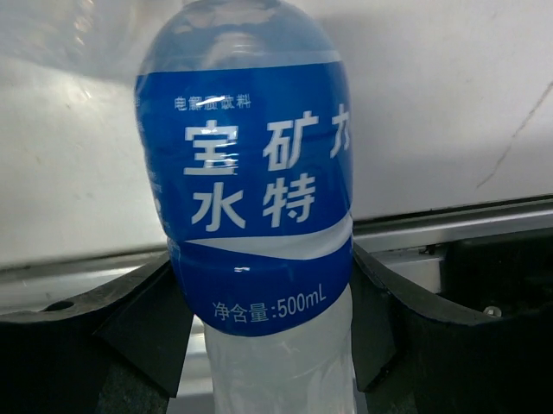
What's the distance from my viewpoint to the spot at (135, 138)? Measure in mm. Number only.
183

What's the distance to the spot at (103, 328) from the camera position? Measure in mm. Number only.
69

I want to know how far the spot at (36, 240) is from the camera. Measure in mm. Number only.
198

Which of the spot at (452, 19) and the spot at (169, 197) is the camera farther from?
spot at (452, 19)

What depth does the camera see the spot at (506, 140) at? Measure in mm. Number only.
174

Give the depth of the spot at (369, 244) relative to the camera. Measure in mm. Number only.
187

